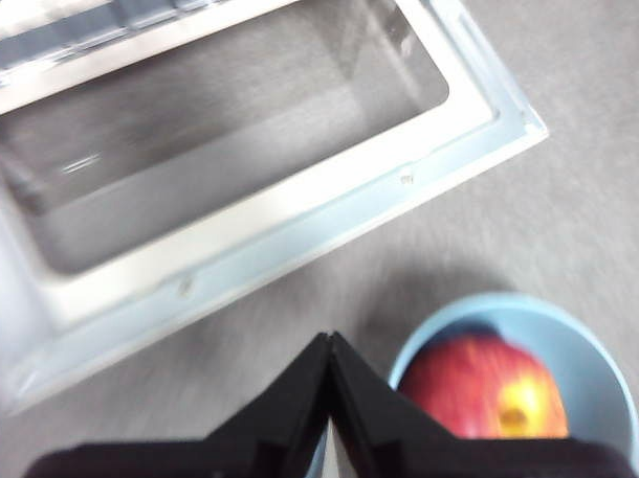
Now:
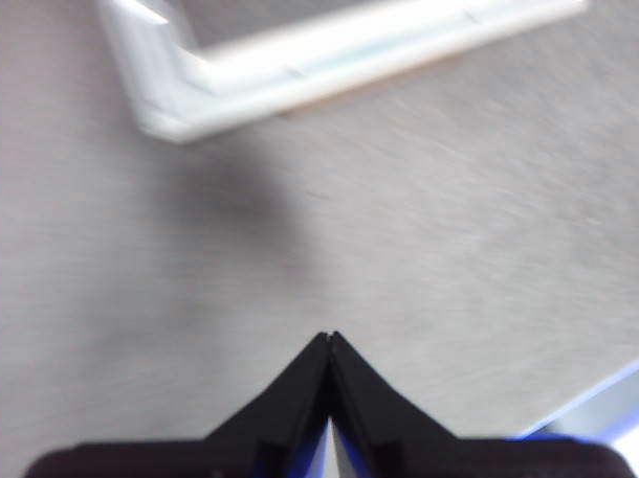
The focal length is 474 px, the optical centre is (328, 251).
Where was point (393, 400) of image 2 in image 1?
on the gripper
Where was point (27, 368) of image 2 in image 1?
out of view
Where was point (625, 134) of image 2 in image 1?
[603, 271]
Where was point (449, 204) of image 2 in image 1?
hidden
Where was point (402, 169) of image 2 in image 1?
hidden
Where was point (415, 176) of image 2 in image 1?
hidden
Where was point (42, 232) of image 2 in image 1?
out of view
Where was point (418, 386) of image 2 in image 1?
out of view
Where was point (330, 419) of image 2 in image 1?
on the gripper
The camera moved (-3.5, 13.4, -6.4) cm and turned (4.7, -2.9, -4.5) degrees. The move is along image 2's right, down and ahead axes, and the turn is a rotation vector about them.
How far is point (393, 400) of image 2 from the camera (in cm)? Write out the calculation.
Same point in image 1: it moves with the camera, so can't triangulate
Depth ≈ 9.2 cm
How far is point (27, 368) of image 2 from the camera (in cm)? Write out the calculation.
Same point in image 1: out of view, so can't triangulate
Depth ≈ 25.4 cm
